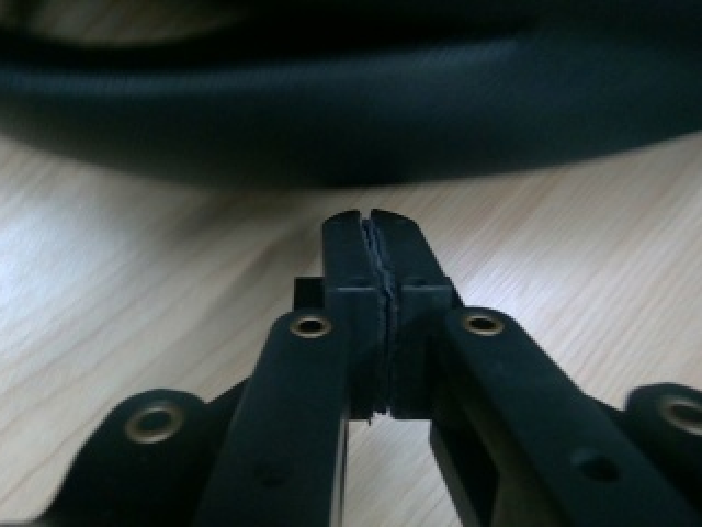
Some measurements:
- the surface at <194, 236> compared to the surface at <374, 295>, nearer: The surface at <374, 295>
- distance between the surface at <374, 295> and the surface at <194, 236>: 2.4 inches
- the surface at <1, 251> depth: 4.4 inches
